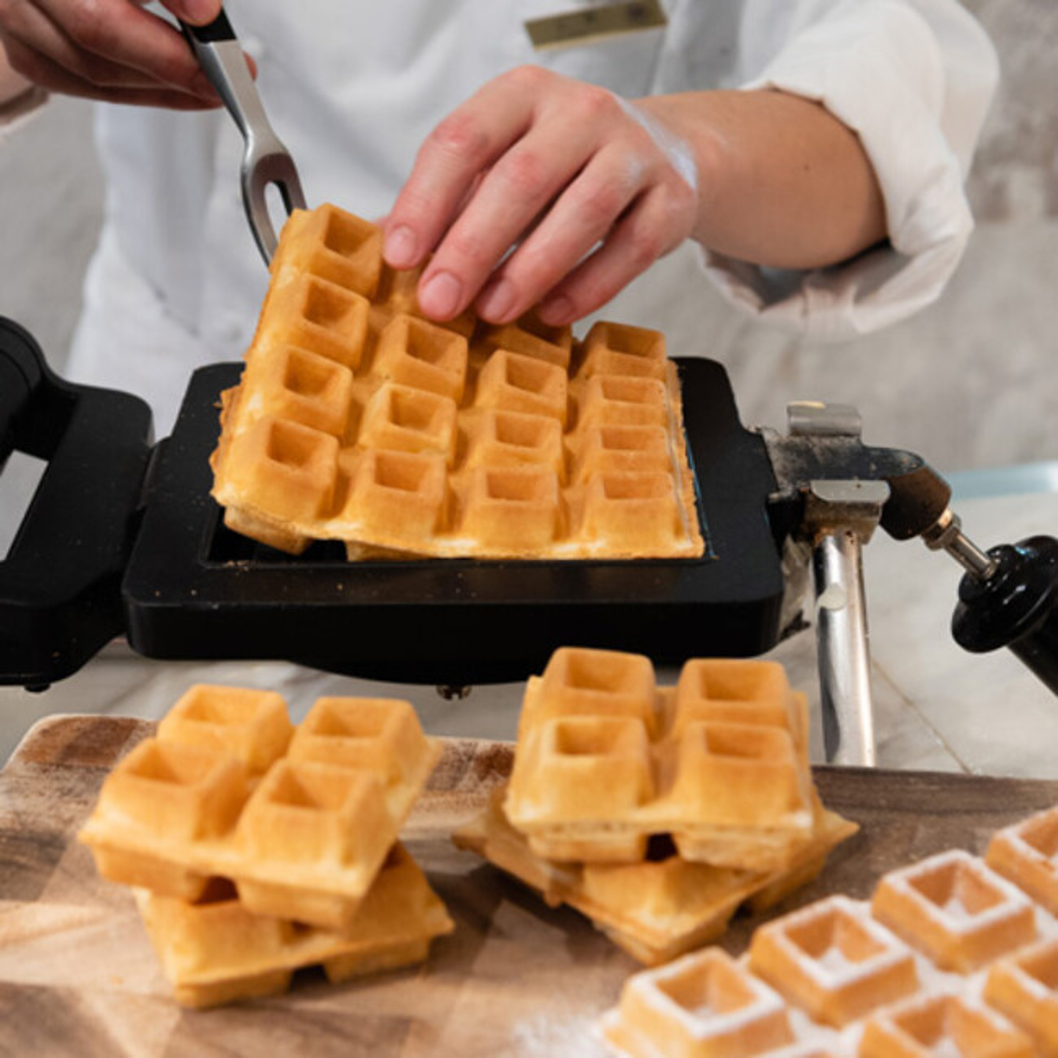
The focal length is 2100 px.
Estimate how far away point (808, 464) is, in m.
0.789
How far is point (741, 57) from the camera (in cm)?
110.2
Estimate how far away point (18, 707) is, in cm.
85.3
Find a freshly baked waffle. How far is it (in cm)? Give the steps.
Location: (443, 420)
Opposite edges: (243, 376), (692, 484)
Span in the image = √((692 - 243)² + (484 - 376)²) = 462 px
Physical span ≈ 17.0 cm
Depth = focal length × physical span / span in the image = 2100 × 17.0 / 462 = 77.3 cm
